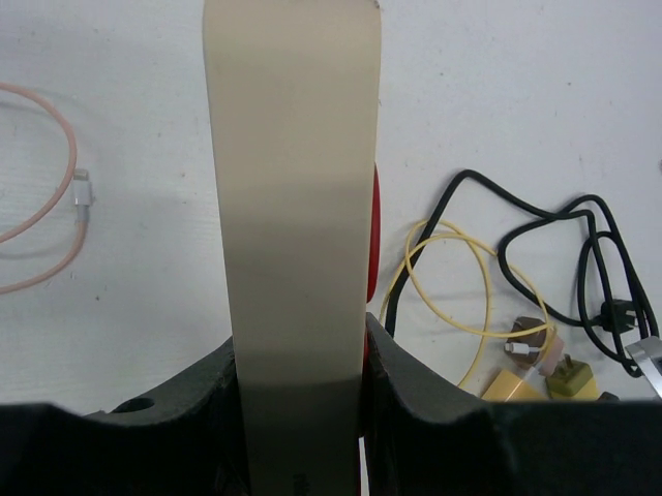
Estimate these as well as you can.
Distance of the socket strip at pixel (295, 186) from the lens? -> 7.1 centimetres
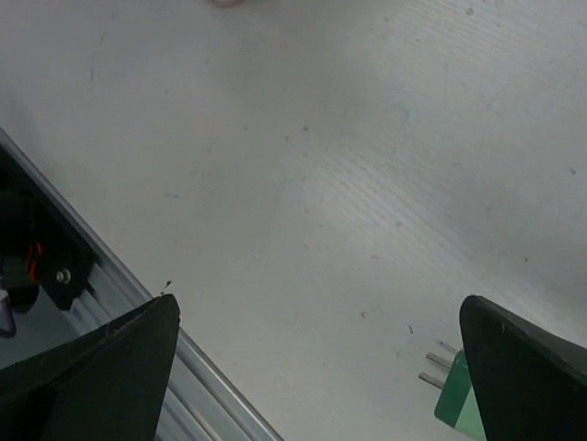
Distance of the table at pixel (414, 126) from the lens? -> 28.0 centimetres
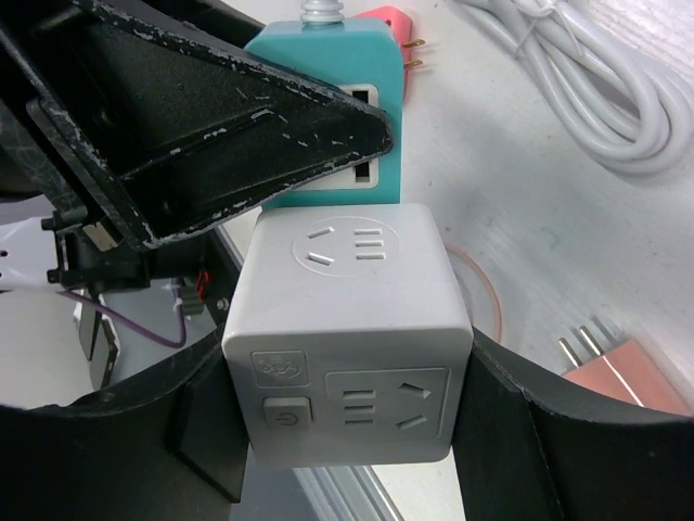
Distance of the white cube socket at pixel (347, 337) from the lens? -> 9.8 centimetres
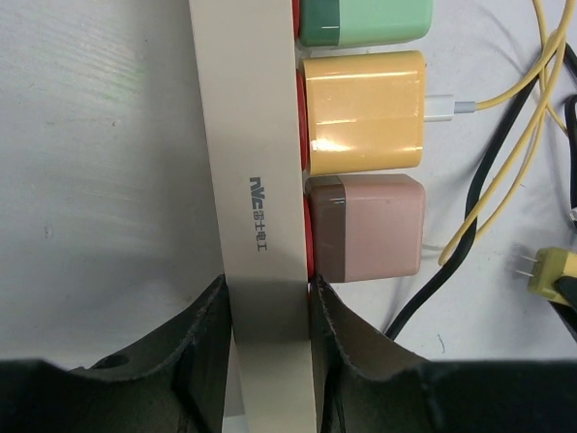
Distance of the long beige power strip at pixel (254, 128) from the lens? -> 11.2 centimetres
